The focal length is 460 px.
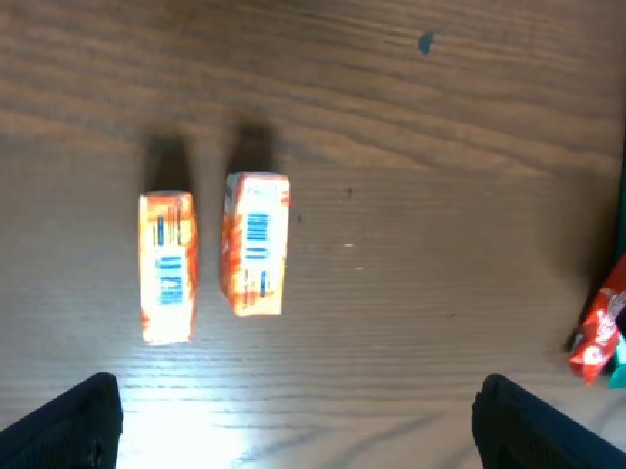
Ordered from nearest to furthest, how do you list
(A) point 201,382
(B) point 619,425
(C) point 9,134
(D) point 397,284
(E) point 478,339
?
(C) point 9,134
(A) point 201,382
(D) point 397,284
(E) point 478,339
(B) point 619,425

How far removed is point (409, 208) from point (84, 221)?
0.205m

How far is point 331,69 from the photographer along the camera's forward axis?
29.2cm

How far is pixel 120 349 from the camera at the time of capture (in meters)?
0.272

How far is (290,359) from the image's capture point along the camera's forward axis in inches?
12.02

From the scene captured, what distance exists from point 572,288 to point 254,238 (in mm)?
272

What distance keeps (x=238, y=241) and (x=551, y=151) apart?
9.86 inches

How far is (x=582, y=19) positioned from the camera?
34.4 cm

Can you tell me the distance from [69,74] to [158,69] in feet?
0.158

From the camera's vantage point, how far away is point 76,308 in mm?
262

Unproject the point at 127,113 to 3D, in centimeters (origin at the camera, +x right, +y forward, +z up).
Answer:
(-10.5, 25.9, 6.9)

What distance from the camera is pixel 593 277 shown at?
1.229 ft

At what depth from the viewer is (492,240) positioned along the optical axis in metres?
0.342

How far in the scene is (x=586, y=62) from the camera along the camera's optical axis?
34.9cm

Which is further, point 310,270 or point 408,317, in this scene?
point 408,317

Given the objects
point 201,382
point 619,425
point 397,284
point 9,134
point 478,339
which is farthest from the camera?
point 619,425

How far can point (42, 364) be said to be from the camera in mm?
260

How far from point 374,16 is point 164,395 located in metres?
0.273

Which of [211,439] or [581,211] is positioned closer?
[211,439]

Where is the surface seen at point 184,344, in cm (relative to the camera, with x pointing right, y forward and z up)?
(-8.0, 28.3, -6.8)

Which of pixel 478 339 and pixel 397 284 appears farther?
pixel 478 339

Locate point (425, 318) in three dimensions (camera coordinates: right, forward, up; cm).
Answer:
(8.0, 33.2, -6.0)

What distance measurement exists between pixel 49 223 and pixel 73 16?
114 millimetres
